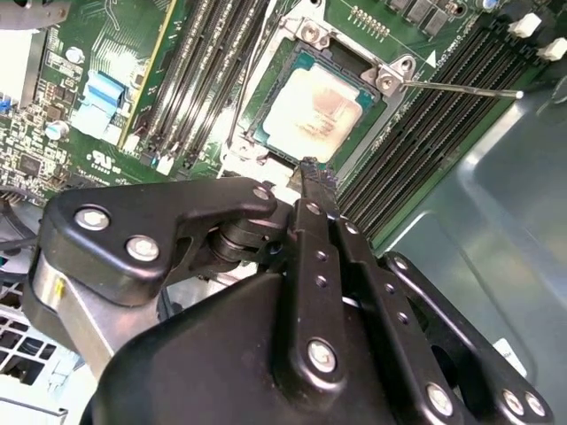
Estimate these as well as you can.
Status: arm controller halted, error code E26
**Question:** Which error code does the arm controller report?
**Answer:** E26

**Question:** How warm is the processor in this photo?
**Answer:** Can't tell from a photo

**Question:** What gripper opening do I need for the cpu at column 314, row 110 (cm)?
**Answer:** 4.3 cm

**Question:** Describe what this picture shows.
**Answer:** A black robotic hand with jointed fingers reaches over a green computer motherboard toward a silvery processor in its socket, with rows of dark memory slots on both sides.

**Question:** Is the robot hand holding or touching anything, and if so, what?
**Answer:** Its fingertips reach the edge of the processor socket, but it doesn't clearly hold anything.

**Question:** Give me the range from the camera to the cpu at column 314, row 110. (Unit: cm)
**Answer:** 18.4 cm

